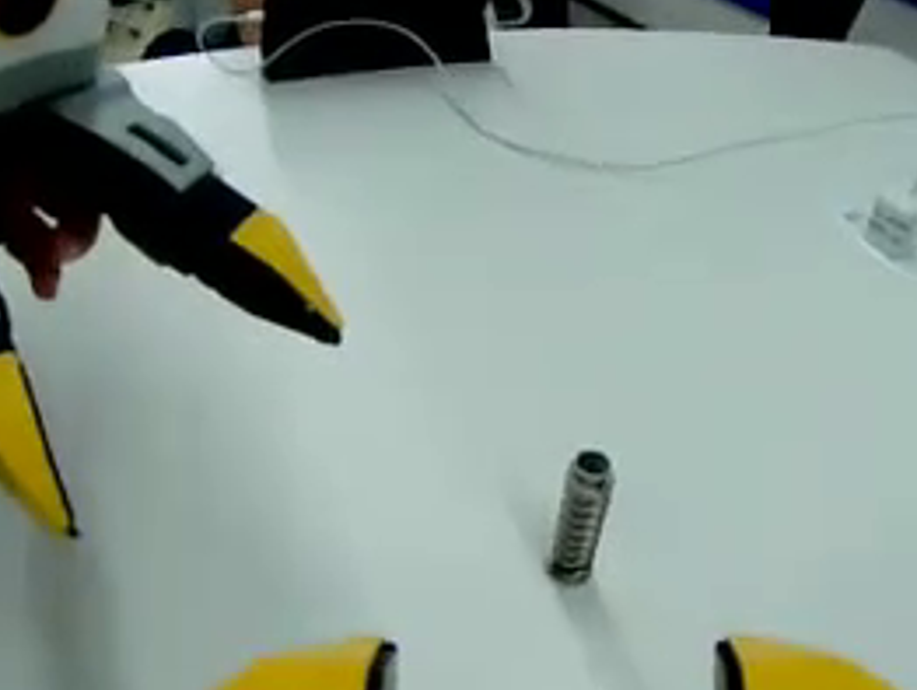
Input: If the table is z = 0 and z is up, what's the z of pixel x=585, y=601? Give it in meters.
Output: It's 0.000m up.
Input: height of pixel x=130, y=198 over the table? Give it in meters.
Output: Its height is 0.117m.
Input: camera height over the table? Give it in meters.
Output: It's 0.225m up.
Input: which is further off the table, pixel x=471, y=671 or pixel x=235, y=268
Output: It's pixel x=235, y=268.
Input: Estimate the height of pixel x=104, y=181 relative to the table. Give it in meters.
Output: Its height is 0.123m.
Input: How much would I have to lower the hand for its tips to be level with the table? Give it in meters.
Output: The drop is 0.104m.
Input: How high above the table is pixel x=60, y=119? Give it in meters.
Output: It's 0.145m up.
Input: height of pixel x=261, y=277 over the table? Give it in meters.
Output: It's 0.099m up.
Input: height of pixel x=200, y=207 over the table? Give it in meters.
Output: It's 0.116m up.
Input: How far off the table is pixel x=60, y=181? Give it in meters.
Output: It's 0.121m up.
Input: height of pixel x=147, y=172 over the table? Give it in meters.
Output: Its height is 0.127m.
